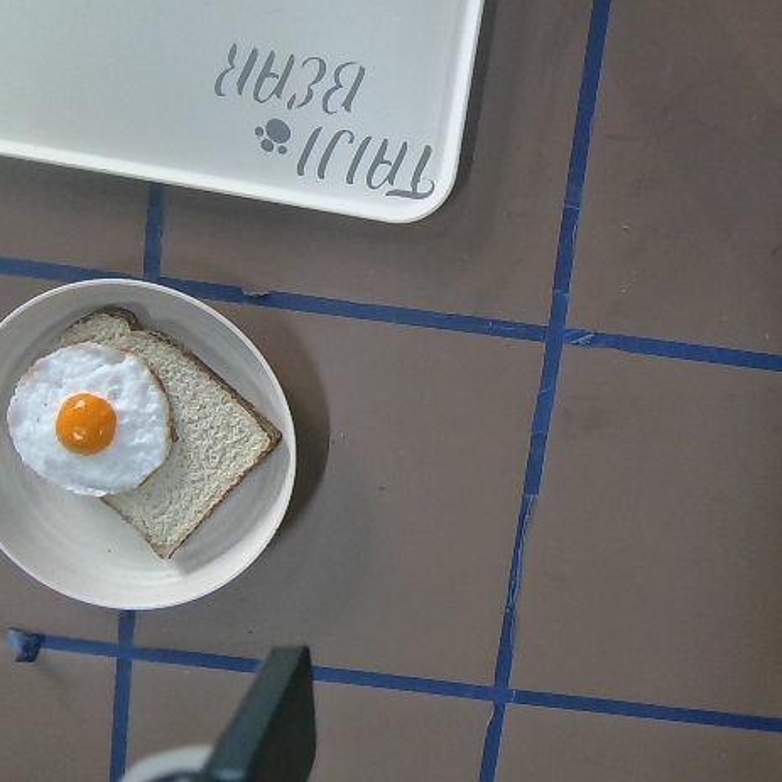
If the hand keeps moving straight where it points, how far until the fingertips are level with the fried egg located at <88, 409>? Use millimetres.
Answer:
290mm
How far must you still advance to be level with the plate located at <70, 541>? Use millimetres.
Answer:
319mm
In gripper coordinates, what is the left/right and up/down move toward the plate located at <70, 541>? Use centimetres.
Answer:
left 27.2cm and down 8.0cm
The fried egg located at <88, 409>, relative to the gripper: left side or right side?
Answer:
left
